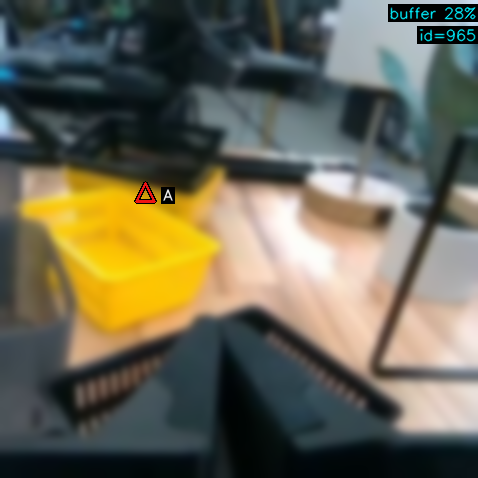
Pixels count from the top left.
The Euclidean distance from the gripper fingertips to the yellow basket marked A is 0.399 meters.
